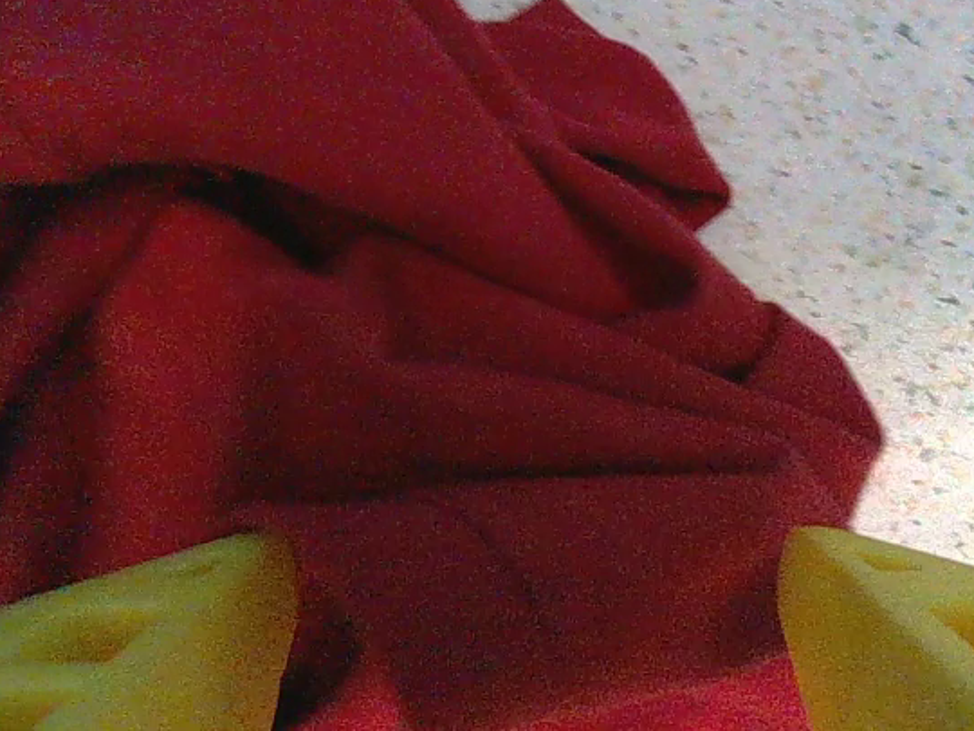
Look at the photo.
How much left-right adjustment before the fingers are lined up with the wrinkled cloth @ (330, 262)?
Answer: 32 millimeters left
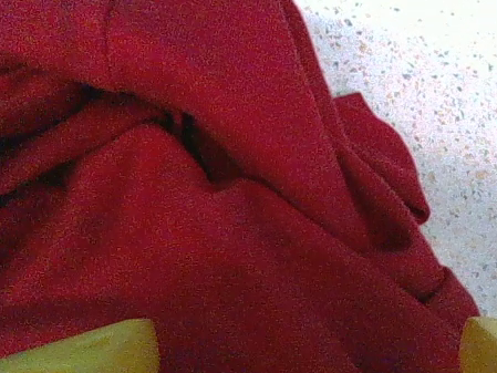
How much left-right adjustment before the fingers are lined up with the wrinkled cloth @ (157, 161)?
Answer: 45 millimeters left
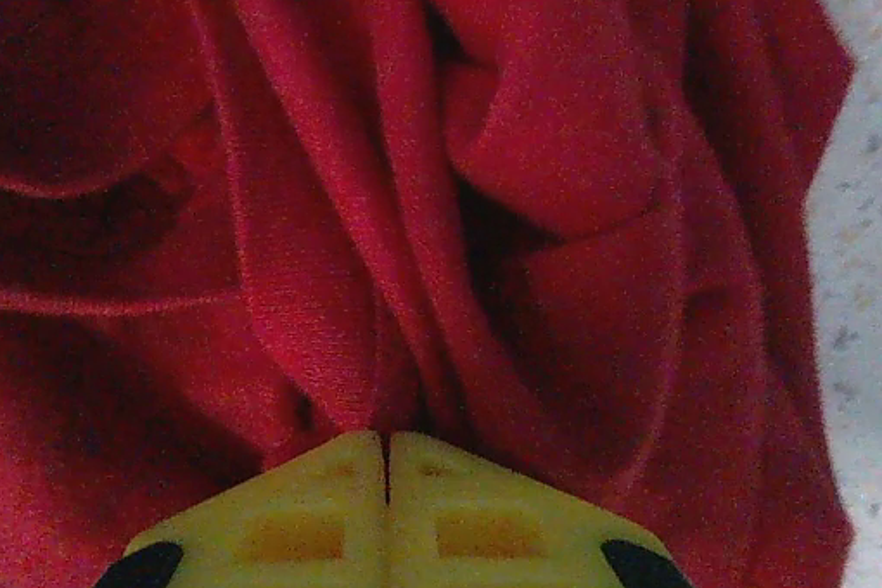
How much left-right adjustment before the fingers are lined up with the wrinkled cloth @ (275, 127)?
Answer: 17 millimeters left
